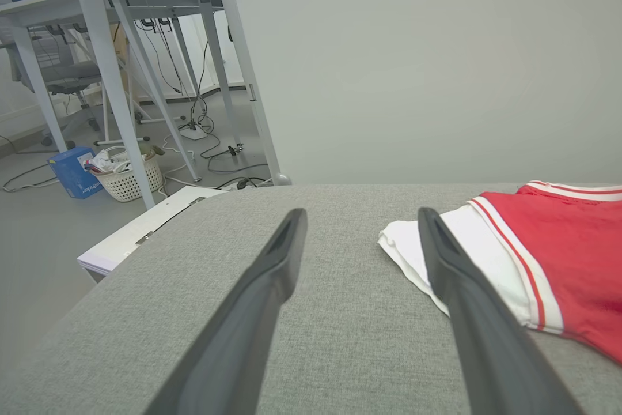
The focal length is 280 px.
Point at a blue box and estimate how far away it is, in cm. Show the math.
Pixel: (75, 173)
Opposite edges: (67, 150), (89, 196)
Size in pixels = √((89 - 67)² + (196 - 150)²) = 51 px
Physical size ≈ 20.6 cm
Distance = focal length × physical size / size in pixels = 280 × 20.6 / 51 = 113.1 cm
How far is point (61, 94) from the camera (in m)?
1.976
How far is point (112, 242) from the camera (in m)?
0.643
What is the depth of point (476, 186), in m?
0.353
